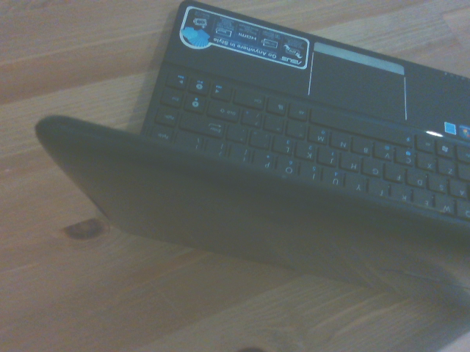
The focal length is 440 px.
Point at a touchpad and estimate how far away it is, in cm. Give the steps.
Pixel: (353, 81)
Endpoints: (311, 70), (405, 94)
Size in the image = √((405 − 311)² + (94 − 70)²) = 97 px
Actual size ≈ 8.2 cm
Distance = focal length × actual size / size in the image = 440 × 8.2 / 97 = 37.2 cm
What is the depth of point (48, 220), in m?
0.300
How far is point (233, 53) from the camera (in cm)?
35.9
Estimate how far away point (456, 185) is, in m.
0.348
